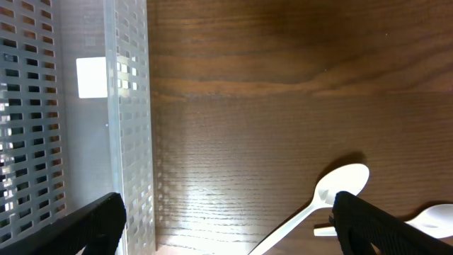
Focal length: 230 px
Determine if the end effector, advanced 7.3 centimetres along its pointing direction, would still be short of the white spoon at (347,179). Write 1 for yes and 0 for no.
1
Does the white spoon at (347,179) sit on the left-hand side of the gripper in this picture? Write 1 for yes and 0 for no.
0
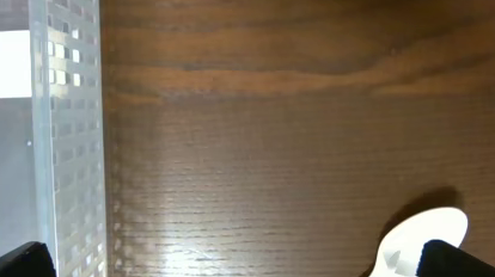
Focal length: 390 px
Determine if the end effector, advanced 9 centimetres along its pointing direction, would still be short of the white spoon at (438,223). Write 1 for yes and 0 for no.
1
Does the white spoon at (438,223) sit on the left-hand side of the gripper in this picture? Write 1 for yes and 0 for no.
0
